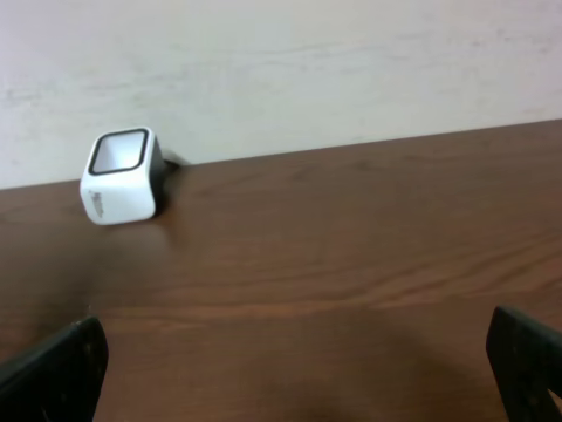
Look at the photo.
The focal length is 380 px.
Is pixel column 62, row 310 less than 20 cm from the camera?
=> no
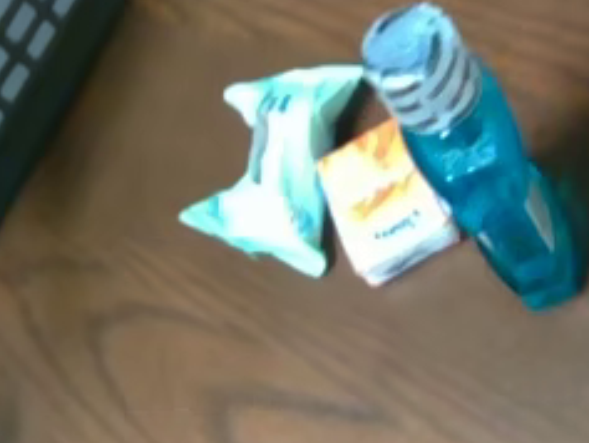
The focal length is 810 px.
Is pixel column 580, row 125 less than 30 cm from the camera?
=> no
